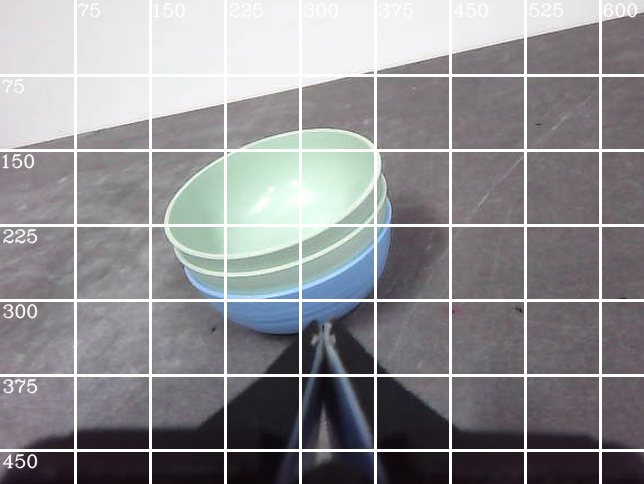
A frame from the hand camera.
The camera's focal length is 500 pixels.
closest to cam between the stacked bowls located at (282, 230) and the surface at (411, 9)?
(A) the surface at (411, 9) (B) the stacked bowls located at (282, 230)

B

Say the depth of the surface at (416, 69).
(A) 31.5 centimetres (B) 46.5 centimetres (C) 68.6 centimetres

C

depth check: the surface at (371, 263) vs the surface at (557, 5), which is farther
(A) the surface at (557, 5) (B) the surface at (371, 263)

A

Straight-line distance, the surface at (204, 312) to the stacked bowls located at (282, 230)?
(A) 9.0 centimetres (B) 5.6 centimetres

A

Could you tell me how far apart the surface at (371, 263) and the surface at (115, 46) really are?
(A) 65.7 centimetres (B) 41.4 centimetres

A

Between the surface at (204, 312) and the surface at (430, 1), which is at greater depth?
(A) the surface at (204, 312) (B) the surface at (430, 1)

B

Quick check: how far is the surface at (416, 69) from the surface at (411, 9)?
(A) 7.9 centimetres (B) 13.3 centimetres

A

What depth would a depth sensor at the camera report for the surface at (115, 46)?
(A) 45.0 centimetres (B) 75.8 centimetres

B

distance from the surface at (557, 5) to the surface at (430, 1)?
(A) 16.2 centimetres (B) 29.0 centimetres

A

